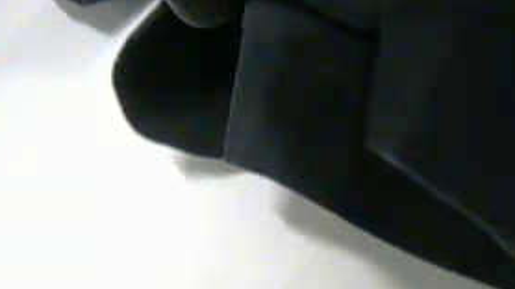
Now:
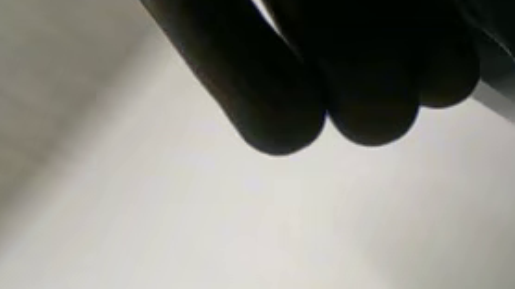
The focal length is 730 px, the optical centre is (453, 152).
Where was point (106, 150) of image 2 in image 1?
out of view
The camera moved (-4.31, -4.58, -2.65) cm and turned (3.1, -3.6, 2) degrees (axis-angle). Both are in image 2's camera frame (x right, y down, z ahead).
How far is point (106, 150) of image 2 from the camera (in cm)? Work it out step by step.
Match in image 1: out of view, so can't triangulate
Depth ≈ 59.9 cm
